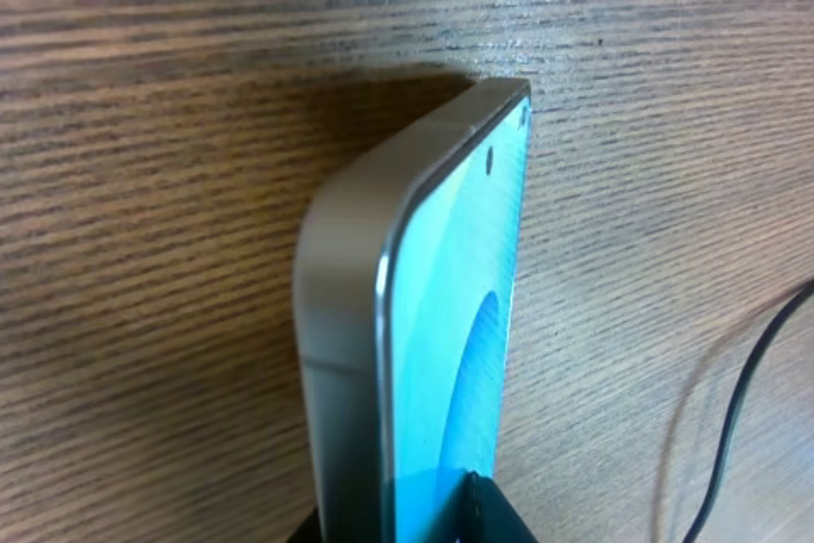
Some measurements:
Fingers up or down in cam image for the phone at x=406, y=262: up
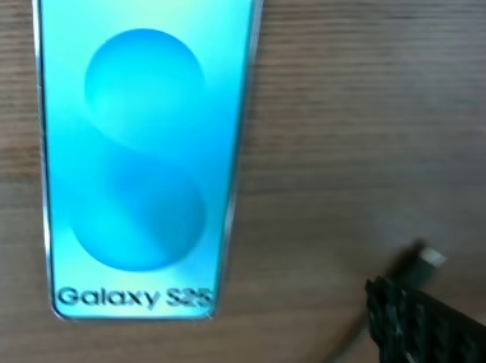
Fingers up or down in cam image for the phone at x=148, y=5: up
